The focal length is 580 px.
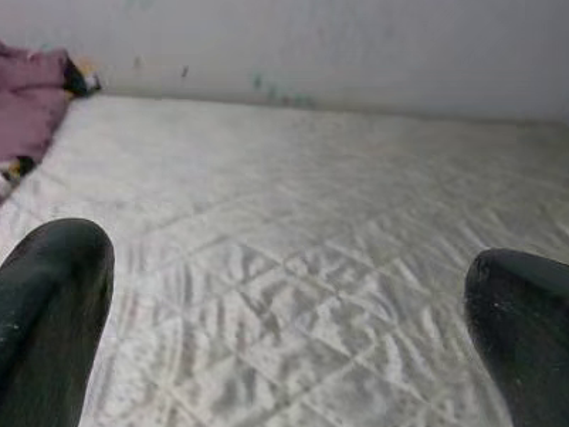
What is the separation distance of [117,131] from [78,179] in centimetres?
22.7

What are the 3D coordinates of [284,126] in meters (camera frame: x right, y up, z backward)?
(-0.002, 0.192, -1.289)

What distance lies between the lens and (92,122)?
1197mm

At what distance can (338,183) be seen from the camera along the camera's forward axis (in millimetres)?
1061

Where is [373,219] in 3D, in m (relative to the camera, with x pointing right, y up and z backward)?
(0.146, -0.010, -0.956)

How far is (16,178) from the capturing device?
941 millimetres

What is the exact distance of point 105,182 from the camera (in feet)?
3.19

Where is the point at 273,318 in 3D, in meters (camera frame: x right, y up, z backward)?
(-0.015, -0.130, -0.708)

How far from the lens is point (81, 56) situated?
4.409 ft

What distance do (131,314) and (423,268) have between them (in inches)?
16.55

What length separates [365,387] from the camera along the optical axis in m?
0.62

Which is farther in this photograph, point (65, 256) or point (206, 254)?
point (206, 254)

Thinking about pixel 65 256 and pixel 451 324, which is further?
pixel 451 324

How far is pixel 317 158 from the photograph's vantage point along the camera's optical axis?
1157mm

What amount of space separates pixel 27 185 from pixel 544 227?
0.88m

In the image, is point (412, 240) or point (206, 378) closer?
point (206, 378)

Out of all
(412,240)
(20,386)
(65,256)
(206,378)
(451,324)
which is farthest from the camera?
(412,240)

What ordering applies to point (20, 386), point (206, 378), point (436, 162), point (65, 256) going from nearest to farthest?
point (20, 386) → point (65, 256) → point (206, 378) → point (436, 162)

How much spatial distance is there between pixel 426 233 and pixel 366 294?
21.7 centimetres

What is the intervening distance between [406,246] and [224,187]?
1.059 feet

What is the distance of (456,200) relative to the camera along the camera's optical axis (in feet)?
3.46

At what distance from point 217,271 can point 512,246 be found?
1.578ft

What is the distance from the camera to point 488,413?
610 mm
